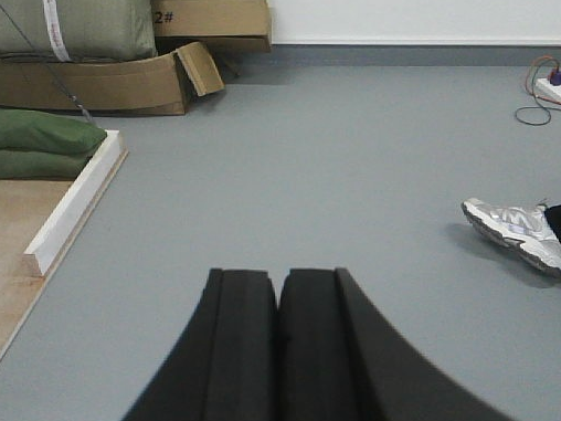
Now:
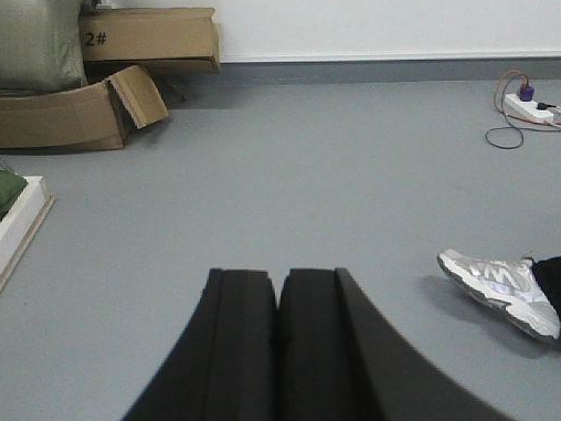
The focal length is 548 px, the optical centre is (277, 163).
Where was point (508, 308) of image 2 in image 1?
[522, 245]
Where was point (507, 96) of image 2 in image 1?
[538, 80]
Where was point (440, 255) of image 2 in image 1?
[464, 202]
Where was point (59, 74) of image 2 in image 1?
[134, 45]
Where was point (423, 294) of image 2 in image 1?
[448, 237]
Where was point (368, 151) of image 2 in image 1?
[404, 123]
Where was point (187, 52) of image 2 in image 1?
[243, 31]
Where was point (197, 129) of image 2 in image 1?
[249, 101]
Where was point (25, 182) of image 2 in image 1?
[106, 134]
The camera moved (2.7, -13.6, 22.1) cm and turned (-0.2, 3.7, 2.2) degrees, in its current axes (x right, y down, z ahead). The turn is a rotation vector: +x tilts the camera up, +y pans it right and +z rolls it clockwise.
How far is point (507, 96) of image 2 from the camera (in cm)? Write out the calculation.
In image 1: (538, 80)
Lens distortion: small
With the camera's turn undone = (538, 80) rotated by (0.2, -3.7, -2.2) degrees = (493, 71)
Disparity in y = 71 - 96 = -25 px
Pixels from centre = 71 - 163 = -92 px
Depth = (focal length · move down - pixels from centre · move ahead) / disparity = (548 · (-13.6) - (-92) · 22.1) / (-25) = (-7452.8 - (-2033.2)) / (-25) = -5419.6 / (-25) = 216.8 cm
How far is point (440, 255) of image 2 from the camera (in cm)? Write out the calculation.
In image 1: (464, 202)
Lens distortion: small
With the camera's turn undone = (464, 202) rotated by (0.2, -3.7, -2.2) degrees = (427, 193)
Disparity in y = 193 - 255 = -62 px
Pixels from centre = 193 - 163 = 30 px
Depth = (focal length · move down - pixels from centre · move ahead) / disparity = (548 · (-13.6) - 30 · 22.1) / (-62) = (-7452.8 - 663) / (-62) = -8115.8 / (-62) = 130.9 cm
